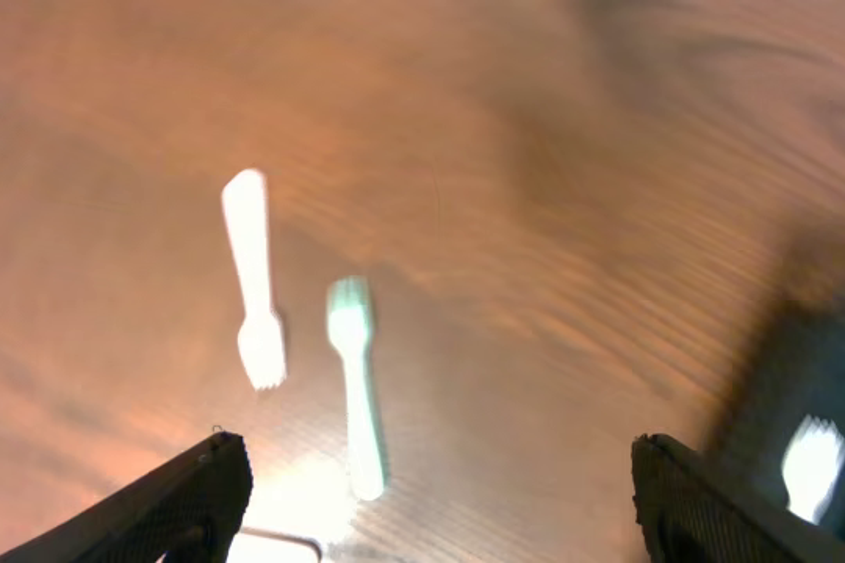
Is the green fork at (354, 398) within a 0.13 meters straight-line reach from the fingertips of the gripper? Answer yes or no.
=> no
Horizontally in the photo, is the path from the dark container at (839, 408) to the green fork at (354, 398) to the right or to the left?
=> left
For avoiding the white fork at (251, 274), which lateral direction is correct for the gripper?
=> right
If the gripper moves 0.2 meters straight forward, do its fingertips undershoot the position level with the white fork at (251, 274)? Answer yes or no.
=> yes
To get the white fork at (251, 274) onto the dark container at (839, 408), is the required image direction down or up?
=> down
